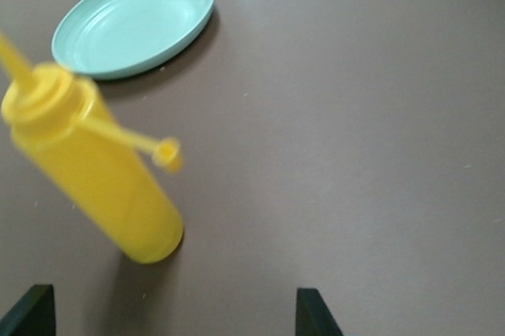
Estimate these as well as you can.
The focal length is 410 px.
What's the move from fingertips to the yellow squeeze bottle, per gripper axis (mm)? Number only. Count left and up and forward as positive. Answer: [54, 65, 36]
